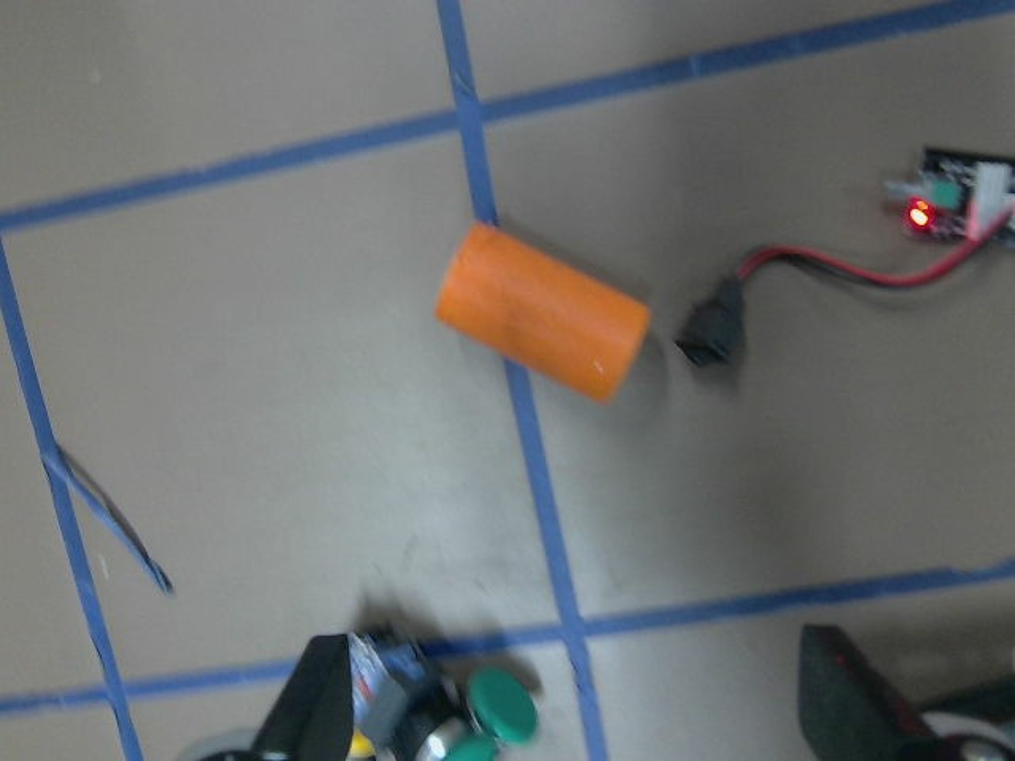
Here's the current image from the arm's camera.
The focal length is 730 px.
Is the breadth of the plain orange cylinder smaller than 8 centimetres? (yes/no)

Yes.

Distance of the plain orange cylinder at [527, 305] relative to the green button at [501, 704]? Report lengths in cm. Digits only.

18.4

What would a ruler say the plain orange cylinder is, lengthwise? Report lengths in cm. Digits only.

8.4

